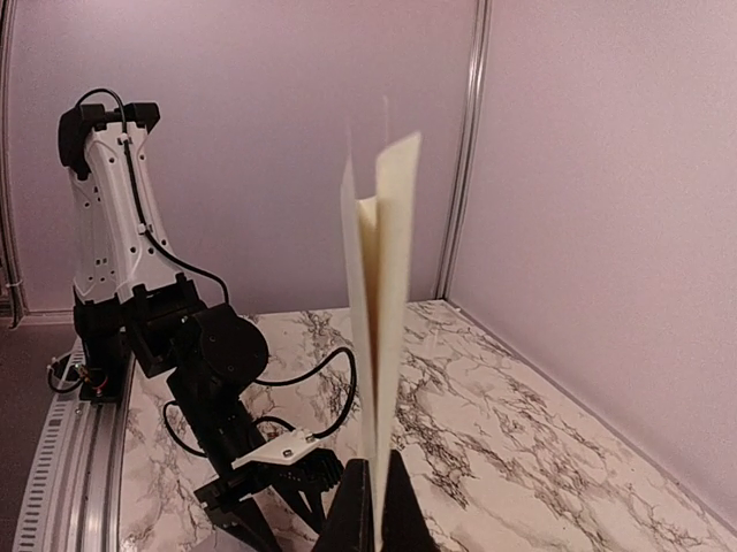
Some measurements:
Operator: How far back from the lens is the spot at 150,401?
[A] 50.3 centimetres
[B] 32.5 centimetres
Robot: [A]
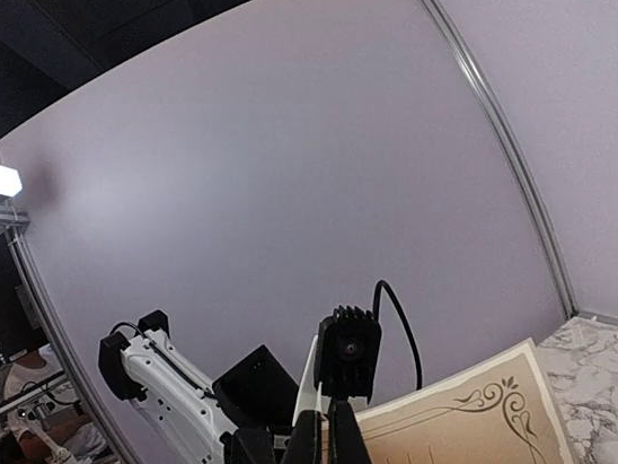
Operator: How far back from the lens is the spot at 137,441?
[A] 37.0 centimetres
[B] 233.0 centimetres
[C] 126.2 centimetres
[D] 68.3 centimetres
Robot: [D]
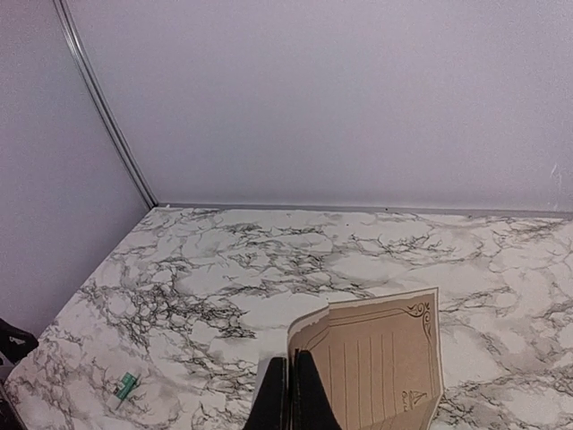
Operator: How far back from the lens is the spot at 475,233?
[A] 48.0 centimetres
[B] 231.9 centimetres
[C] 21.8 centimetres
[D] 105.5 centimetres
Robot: [A]
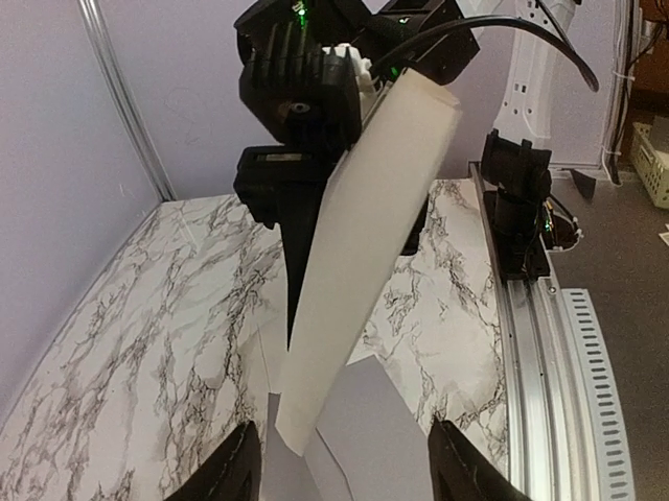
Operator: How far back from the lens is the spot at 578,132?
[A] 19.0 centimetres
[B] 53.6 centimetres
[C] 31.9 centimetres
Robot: [B]
